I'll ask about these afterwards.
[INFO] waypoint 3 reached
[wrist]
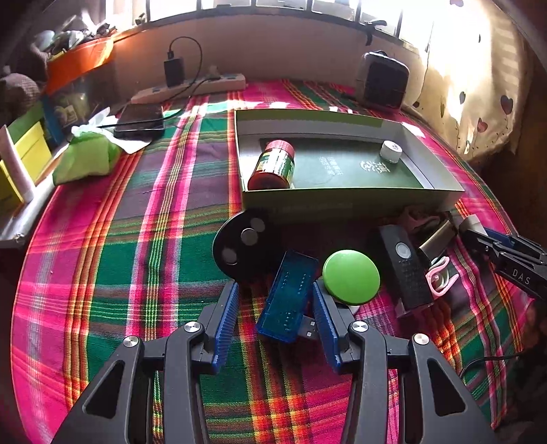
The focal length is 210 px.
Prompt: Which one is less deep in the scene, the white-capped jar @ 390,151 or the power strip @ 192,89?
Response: the white-capped jar

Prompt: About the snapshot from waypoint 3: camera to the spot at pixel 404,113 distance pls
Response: 17.0 inches

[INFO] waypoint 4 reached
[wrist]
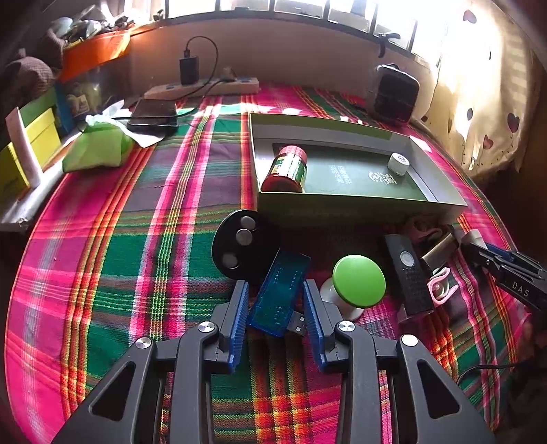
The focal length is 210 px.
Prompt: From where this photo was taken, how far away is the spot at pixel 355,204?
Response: 5.8 inches

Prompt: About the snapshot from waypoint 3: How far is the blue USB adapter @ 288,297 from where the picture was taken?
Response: 4.3 inches

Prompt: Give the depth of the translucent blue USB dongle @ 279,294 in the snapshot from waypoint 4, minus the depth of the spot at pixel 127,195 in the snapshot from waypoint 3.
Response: -2.5 inches

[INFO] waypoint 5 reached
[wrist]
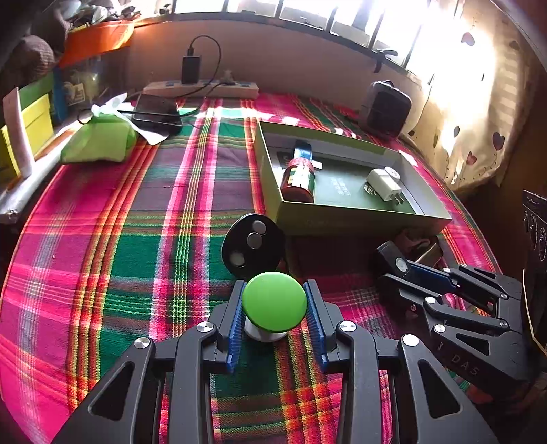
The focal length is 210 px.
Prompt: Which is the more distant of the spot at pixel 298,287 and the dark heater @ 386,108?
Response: the dark heater @ 386,108

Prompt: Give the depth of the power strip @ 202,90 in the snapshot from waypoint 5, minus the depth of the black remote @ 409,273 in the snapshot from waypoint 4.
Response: 9.6 inches

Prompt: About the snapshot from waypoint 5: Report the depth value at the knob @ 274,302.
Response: 3.9 inches

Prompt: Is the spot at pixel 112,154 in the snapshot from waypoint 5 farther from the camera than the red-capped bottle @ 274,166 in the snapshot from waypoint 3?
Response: yep

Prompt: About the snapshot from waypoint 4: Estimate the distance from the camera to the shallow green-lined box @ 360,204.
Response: 5.8 inches

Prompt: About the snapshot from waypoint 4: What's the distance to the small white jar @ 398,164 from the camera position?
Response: 9.1 inches

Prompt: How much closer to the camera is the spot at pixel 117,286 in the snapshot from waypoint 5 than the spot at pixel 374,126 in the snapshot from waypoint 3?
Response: 5.7 inches

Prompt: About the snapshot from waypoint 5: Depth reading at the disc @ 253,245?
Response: 5.2 inches

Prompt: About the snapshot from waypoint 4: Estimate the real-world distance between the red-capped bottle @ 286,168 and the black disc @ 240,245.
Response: 2.8 inches

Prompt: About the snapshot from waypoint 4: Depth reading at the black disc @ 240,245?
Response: 4.9 inches

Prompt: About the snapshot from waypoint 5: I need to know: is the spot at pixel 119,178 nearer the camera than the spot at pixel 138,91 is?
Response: yep

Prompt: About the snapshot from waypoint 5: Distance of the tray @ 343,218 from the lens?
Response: 6.5 inches

